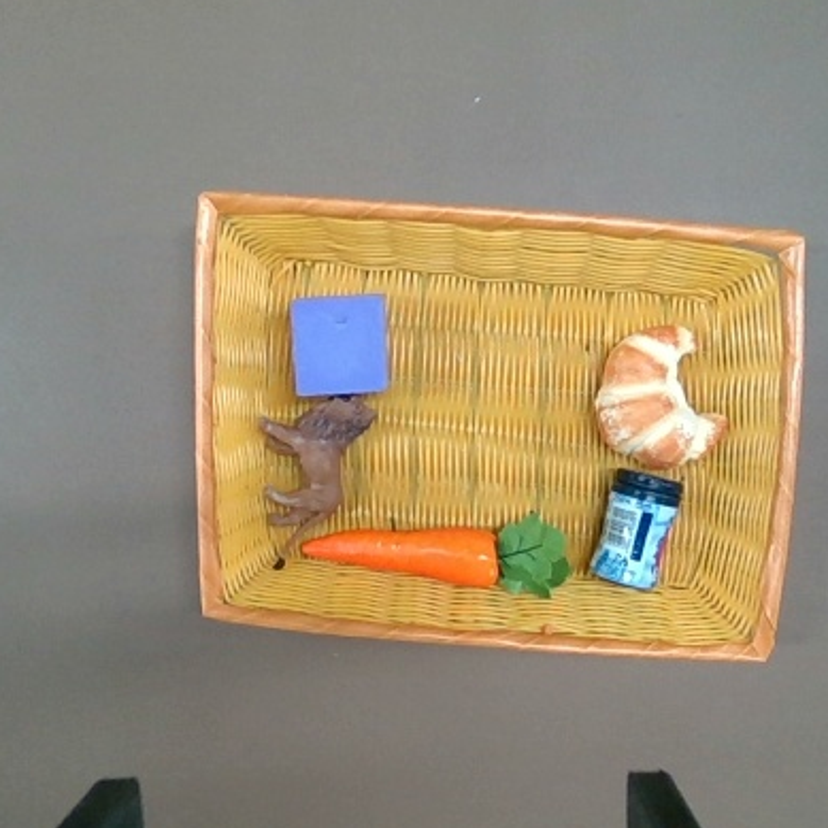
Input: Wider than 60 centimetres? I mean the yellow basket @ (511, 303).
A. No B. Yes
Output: A
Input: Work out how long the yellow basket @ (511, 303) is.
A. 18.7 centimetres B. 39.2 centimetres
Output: B
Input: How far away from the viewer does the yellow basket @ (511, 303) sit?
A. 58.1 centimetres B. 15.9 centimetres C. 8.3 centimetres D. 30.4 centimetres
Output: A
